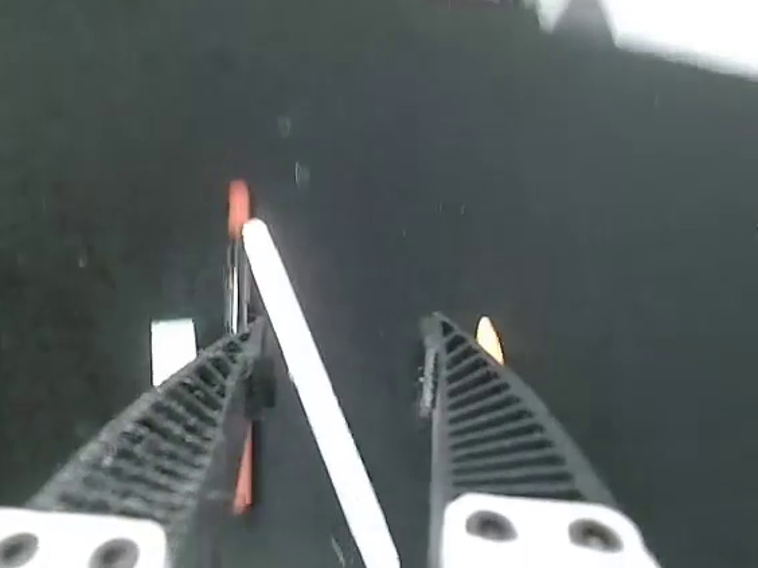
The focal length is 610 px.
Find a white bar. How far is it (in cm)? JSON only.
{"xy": [363, 513], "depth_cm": 21.6}
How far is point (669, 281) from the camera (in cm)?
28.6
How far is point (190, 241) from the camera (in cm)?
26.1
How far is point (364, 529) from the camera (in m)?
0.21
